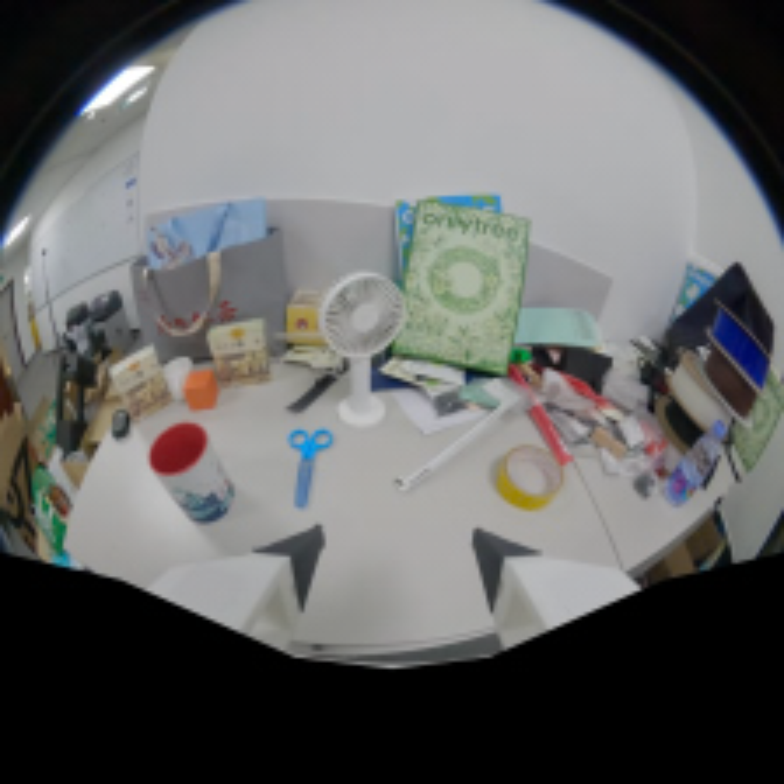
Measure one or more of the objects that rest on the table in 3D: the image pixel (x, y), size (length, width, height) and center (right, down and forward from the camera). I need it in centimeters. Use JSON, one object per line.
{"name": "red and white mug", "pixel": [183, 460], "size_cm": [9.7, 7.9, 9.2], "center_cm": [-22.9, 9.5, 28.9]}
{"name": "white stick", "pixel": [418, 477], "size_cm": [23.0, 2.1, 3.3], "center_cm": [10.0, 6.4, 40.1]}
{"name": "yellow tape roll", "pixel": [530, 477], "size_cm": [9.9, 8.4, 3.2], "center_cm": [17.4, 10.7, 35.0]}

